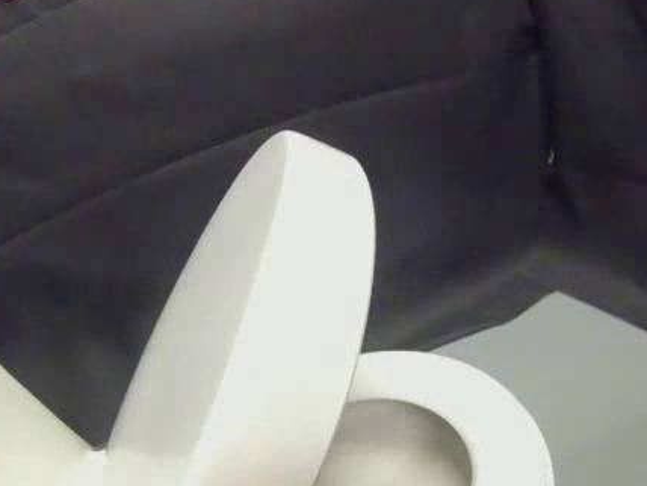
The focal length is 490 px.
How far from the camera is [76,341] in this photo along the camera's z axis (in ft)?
2.899

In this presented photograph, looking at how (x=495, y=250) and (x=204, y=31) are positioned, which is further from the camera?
(x=495, y=250)

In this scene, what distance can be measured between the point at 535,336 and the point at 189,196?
2.068 feet

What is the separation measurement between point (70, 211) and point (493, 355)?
0.752 meters

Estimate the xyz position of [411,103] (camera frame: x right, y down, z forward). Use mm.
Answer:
(150, -278, 813)

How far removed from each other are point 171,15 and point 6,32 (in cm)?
26.0

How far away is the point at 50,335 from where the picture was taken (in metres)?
0.861

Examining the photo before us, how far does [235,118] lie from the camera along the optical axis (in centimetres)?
76.0

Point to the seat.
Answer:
(499, 467)

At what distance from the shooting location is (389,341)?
3.278 feet

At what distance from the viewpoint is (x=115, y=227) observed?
2.612 feet

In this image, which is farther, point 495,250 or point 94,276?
point 495,250

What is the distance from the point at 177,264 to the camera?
2.813ft

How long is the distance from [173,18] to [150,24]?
35 millimetres

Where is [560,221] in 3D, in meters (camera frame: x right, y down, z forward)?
(0.510, -0.077, 0.997)

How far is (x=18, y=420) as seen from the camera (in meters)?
0.448

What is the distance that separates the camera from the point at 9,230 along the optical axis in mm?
743

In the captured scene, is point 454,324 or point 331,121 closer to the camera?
point 331,121
